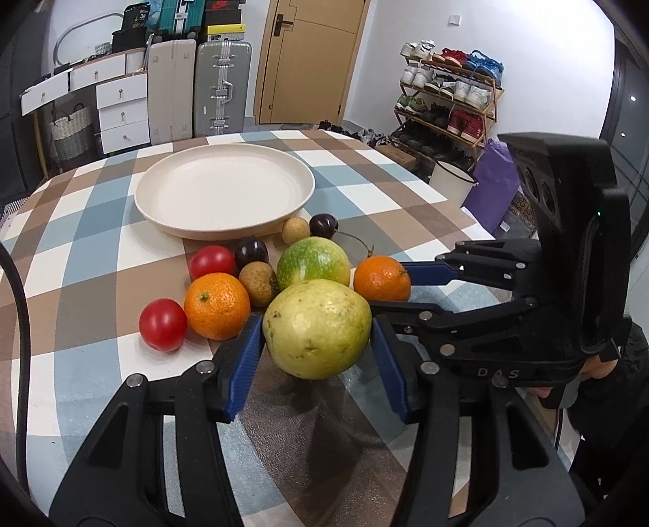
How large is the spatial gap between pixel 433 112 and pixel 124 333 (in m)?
1.755

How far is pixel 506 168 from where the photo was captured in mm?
937

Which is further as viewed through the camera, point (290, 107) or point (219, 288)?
point (290, 107)

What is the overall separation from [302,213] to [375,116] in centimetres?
214.6

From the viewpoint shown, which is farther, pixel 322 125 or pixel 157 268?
pixel 322 125

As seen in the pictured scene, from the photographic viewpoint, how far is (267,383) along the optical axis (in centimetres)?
12.9

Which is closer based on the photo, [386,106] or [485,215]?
[485,215]

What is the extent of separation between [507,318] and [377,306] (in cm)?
7.7

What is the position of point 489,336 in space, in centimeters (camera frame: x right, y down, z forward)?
(8.0, 3.8, 9.1)

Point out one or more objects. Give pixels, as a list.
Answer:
- bench (101, 251)

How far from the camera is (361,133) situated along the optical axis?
1798 mm

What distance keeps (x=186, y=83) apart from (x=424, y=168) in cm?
158.6

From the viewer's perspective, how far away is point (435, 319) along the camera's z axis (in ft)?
0.380

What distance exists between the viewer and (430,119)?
1287 mm

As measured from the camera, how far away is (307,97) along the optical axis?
1.971 metres

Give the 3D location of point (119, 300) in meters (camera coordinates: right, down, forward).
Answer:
(-0.149, 0.035, 0.141)

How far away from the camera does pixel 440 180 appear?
1.108m

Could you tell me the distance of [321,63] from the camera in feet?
5.784
